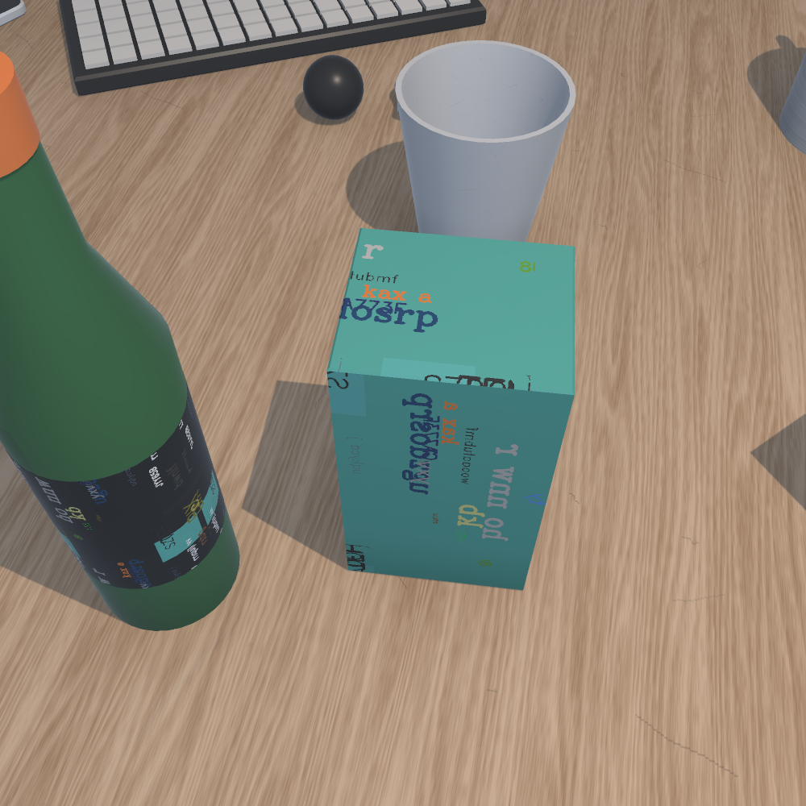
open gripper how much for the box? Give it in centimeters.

7.5

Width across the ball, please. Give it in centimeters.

3.8

